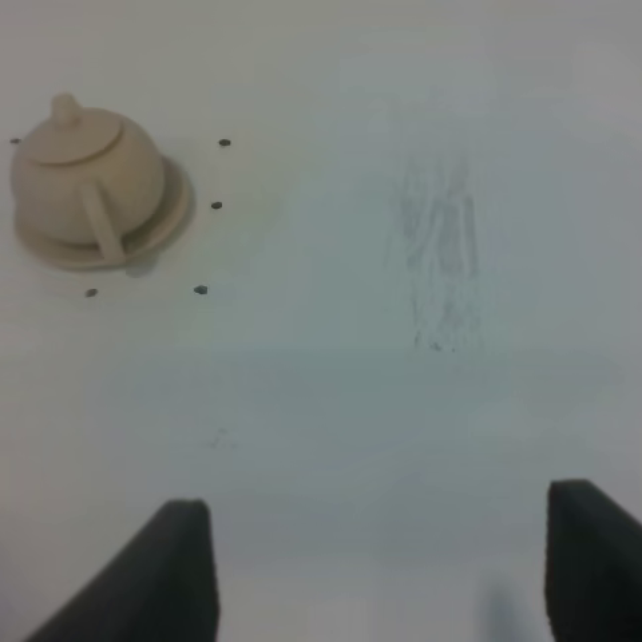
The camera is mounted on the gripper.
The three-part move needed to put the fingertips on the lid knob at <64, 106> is 0.15 m left, 0.01 m up and 0.38 m forward.
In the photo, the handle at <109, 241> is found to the left of the gripper.
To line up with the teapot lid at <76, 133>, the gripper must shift left.
